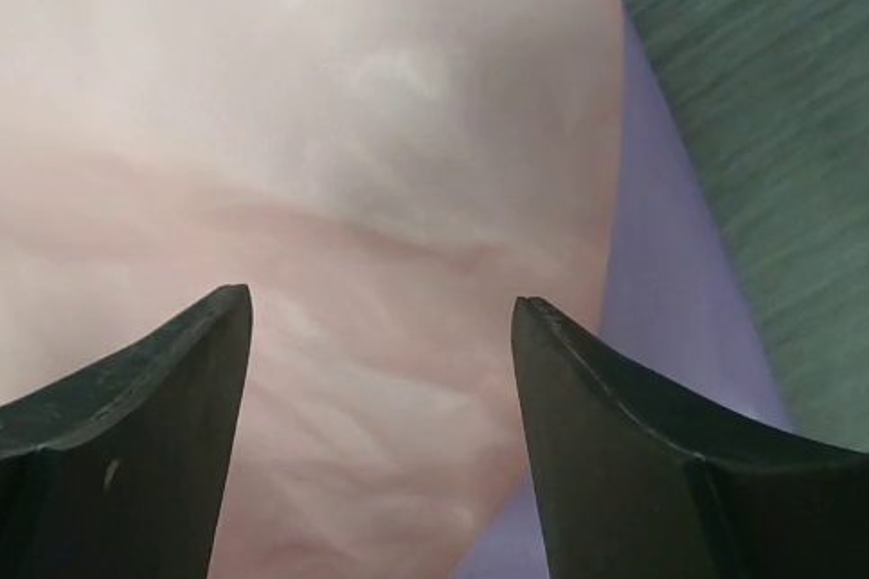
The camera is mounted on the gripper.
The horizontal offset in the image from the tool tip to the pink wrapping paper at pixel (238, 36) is 0.05m left.
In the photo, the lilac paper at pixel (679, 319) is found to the right of the gripper.
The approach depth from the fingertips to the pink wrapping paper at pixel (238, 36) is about 0.12m.
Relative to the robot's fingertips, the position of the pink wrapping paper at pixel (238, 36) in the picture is higher.
